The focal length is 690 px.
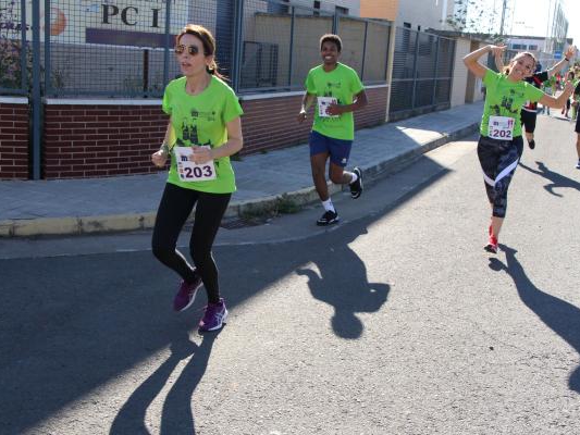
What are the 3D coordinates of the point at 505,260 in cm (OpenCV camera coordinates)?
(209, 42, 669)

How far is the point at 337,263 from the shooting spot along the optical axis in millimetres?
6368

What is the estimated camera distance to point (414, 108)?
20852mm

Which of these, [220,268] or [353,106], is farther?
[353,106]

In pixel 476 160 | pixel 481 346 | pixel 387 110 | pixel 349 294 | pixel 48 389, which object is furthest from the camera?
pixel 387 110

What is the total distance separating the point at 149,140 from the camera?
9250 millimetres

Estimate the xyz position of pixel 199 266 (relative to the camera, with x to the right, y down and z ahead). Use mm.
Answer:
(-602, 330, 4630)

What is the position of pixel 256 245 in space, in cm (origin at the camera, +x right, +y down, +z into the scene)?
(-33, 28, 687)

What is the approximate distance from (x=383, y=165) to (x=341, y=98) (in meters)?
4.51

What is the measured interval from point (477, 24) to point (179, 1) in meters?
25.5

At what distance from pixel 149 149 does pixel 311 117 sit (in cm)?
491

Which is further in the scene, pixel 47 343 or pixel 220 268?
pixel 220 268

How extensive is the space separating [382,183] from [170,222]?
6688mm

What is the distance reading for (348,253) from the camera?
22.0 feet

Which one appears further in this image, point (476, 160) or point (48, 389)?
point (476, 160)

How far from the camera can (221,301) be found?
4.80 metres

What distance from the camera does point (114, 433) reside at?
3.36 meters

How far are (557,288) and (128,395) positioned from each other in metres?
3.83

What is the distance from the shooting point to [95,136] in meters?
8.74

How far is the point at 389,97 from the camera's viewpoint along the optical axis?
18264 mm

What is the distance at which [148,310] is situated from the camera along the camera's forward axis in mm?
4994

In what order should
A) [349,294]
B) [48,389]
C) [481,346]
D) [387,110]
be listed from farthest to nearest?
[387,110], [349,294], [481,346], [48,389]

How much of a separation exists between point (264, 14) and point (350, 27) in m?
4.73
